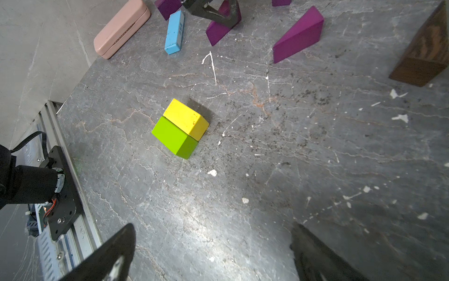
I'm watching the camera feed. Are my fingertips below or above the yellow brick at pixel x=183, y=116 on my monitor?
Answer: below
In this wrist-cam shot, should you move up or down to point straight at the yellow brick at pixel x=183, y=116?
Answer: up
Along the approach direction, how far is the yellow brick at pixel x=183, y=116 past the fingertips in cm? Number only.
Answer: 14.3
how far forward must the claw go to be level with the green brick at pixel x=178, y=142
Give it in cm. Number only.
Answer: 12.1
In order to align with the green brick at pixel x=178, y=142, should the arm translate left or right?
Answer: left
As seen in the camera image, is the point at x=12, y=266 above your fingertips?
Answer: no
